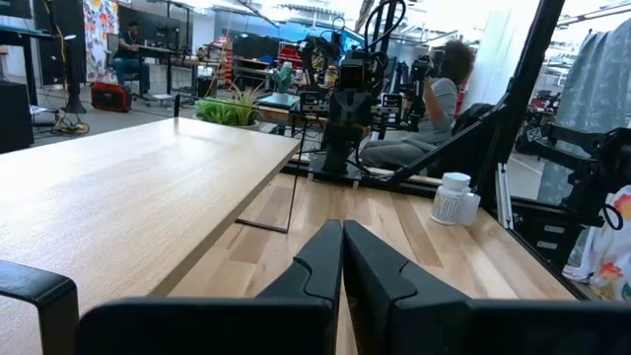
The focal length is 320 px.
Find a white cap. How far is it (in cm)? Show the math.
Pixel: (456, 180)
Endpoints: (442, 181), (469, 181)
Span in the image = 469 - 442 = 27 px
Actual span ≈ 5.2 cm
Distance from the camera = focal length * actual span / span in the image = 320 * 5.2 / 27 = 61.6 cm
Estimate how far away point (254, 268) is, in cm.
41.3
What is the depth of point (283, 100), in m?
2.000
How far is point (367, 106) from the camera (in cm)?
65.8
